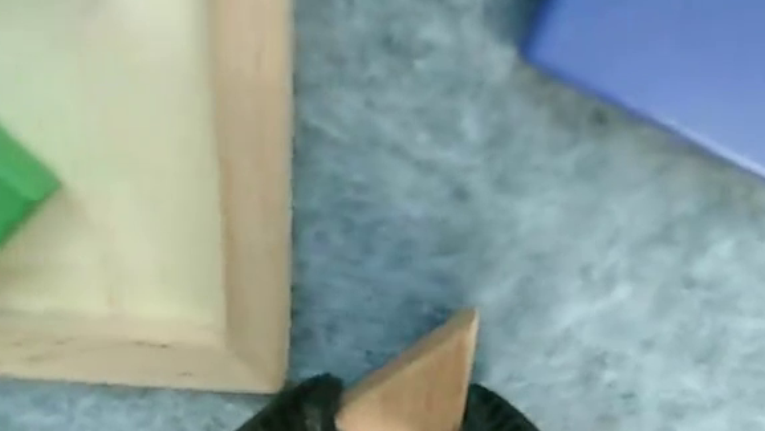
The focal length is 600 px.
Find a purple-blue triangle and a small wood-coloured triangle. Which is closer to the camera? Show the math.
Purple-blue triangle: pixel (675, 47), depth ≈ 8.0 cm
Small wood-coloured triangle: pixel (416, 417), depth ≈ 10.6 cm
Comparison: 8.0 < 10.6
Closer: purple-blue triangle
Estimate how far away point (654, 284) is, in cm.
10.7
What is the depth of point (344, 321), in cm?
11.0
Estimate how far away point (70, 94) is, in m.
0.089
